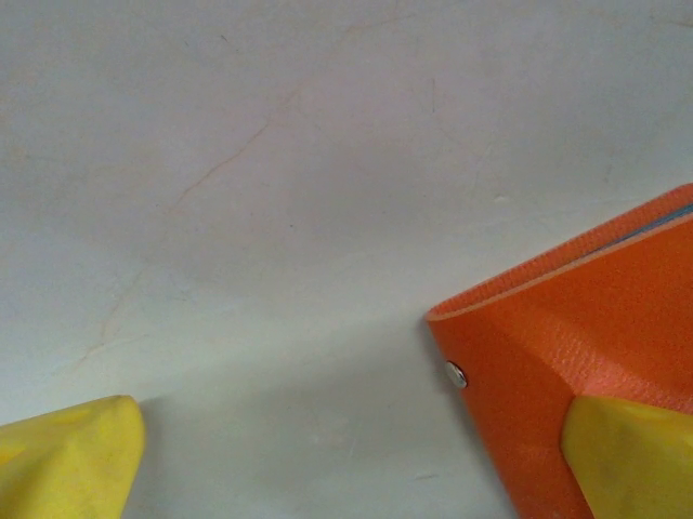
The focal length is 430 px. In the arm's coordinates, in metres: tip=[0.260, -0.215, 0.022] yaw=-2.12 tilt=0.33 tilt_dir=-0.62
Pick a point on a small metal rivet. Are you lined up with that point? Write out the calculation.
Small metal rivet: at (456, 375)
Spot straight below the gripper: (353, 401)
Gap right in the image ≈ 0.023 m
Gap up in the image ≈ 0.008 m
Image right, in the arm's axes = (cos(yaw), sin(yaw)) = (cos(-2.12), sin(-2.12)) = (-0.522, -0.853)
Image up, in the arm's axes = (-sin(yaw), cos(yaw)) = (0.853, -0.522)
Move = gap right × image right + gap up × image up = 0.023 × (-0.522, -0.853) + 0.008 × (0.853, -0.522) = (-0.005, -0.024) m
New position = tip + move = (0.260, -0.215) + (-0.005, -0.024) = (0.255, -0.239) m
Distance to move = √((-0.005)² + (-0.024)²) = 0.025 m
Lined up (within 0.02 m)? 0.025 ≥ 0.02, so no
